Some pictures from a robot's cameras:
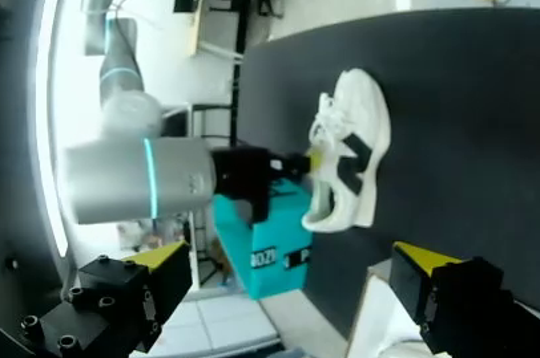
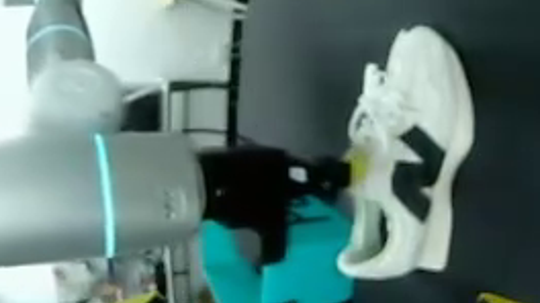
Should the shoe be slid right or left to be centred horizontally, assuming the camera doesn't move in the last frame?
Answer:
left
